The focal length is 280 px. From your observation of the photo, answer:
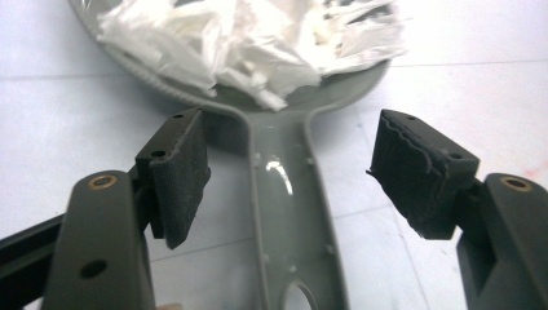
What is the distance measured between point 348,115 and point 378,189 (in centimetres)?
4.8

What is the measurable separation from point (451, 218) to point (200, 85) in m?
0.09

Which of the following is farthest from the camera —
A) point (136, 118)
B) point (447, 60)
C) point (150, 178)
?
point (447, 60)

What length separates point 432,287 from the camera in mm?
144

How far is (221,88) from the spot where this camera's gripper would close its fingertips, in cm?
3.4

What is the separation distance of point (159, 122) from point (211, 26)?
57 millimetres

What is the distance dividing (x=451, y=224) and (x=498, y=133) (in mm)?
169

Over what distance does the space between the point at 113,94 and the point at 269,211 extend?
4.21 inches

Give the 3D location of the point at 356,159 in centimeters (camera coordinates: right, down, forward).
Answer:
(4.7, 0.2, 16.2)

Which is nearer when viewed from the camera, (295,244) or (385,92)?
(295,244)

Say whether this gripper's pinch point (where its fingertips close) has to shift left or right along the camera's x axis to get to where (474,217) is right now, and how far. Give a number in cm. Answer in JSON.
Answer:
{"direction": "right", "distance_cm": 4.6}

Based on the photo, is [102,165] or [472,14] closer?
[102,165]

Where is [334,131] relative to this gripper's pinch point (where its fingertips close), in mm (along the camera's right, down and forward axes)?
(31, -10, 58)

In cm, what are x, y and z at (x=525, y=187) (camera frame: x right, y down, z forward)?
(6.3, 0.8, 6.9)

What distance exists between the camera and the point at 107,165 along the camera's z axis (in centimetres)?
12.6

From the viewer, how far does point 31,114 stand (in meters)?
0.12

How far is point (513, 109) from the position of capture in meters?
0.21

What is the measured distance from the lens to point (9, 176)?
0.11m

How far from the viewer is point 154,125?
0.455ft

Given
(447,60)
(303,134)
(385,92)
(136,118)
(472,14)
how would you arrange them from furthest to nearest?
(472,14)
(447,60)
(385,92)
(136,118)
(303,134)

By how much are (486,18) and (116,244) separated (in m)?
0.34

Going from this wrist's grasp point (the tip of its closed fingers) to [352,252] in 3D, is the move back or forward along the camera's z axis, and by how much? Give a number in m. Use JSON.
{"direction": "forward", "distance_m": 0.032}

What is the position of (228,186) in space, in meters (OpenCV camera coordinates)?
(-0.022, 0.015, 0.136)

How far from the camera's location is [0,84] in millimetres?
126

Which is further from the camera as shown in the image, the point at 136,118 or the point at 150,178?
the point at 136,118

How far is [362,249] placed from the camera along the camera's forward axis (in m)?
0.14

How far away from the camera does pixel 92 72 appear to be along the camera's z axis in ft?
0.46
